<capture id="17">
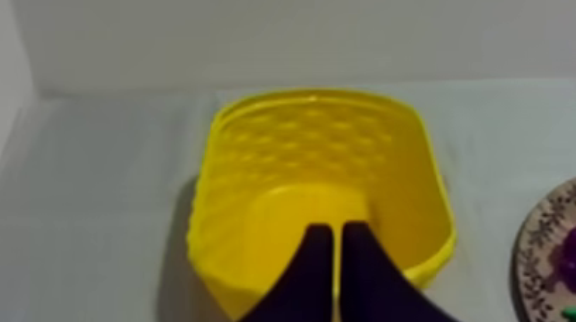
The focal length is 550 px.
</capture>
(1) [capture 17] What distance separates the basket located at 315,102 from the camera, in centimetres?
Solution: 52.3 centimetres
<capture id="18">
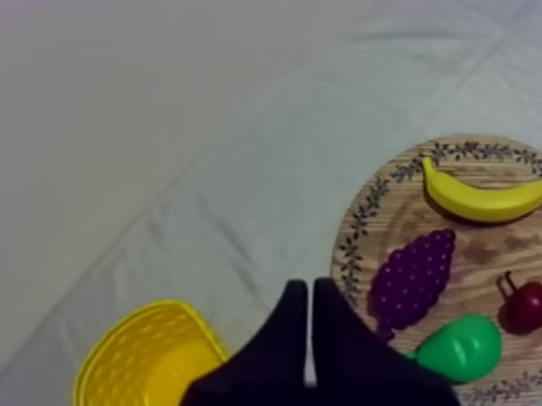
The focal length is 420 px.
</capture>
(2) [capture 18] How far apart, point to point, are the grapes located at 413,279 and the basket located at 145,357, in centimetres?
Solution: 32.5 centimetres
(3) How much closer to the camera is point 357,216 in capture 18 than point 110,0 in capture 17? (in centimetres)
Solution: 16.7 centimetres
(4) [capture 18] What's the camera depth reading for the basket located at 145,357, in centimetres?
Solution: 47.0 centimetres
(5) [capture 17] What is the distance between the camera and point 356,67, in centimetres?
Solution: 71.4 centimetres
